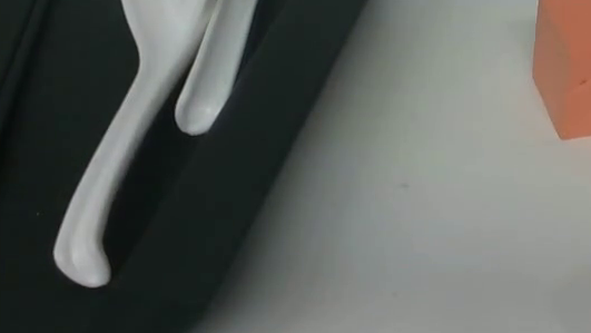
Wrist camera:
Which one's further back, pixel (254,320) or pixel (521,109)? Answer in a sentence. Comparing pixel (254,320) with pixel (521,109), the object at greater depth is pixel (521,109).
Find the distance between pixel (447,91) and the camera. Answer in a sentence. Seen from the camera, pixel (447,91) lies at a depth of 330 millimeters.
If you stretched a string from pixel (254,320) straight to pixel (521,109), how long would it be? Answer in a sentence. A string stretched from pixel (254,320) to pixel (521,109) would measure 111 millimeters.
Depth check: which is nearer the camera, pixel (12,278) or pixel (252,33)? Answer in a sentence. Looking at pixel (12,278) and pixel (252,33), the camera sits closer to pixel (12,278).
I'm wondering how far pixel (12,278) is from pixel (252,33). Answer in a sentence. The straight-line distance between pixel (252,33) and pixel (12,278) is 106 millimeters.
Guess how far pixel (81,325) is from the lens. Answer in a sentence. The distance between the camera and pixel (81,325) comes out to 275 millimeters.
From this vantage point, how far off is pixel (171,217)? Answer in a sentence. Pixel (171,217) is at a depth of 270 millimeters.
